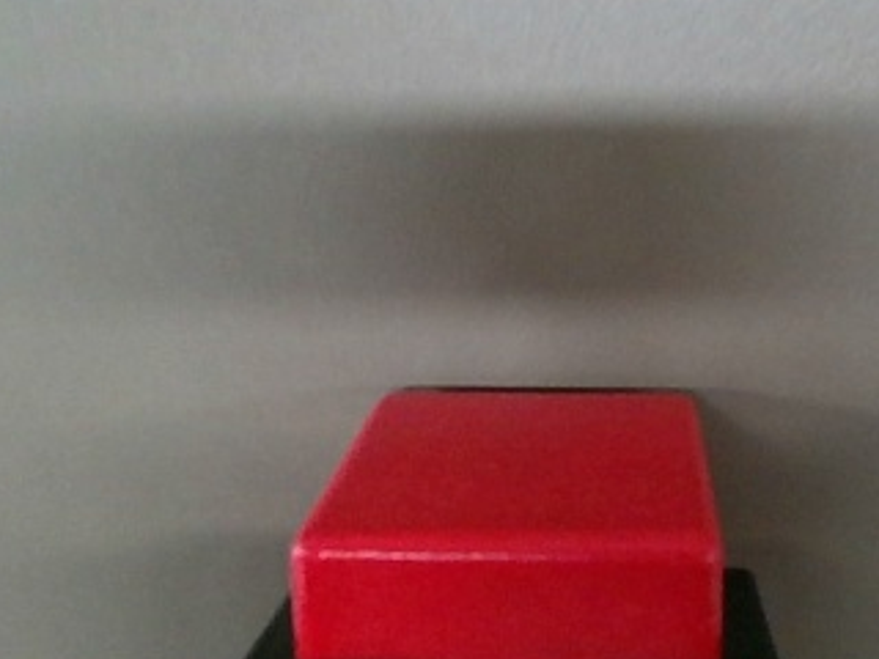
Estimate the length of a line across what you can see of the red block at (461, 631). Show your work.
True size ≈ 4.8 cm
Edge pixels: (298, 631), (721, 631)
Apparent size = 721 - 298 = 423 px
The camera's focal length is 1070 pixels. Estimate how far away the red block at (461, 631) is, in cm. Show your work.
Depth = focal length · true size / apparent size = 1070 · 4.8 / 423 = 12.1 cm
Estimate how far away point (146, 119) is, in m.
0.166
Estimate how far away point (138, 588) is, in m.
0.181
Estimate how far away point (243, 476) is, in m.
0.176
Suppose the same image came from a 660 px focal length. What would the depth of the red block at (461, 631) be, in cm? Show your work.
Depth = focal length · true size / apparent size = 660 · 4.8 / 423 = 7.5 cm
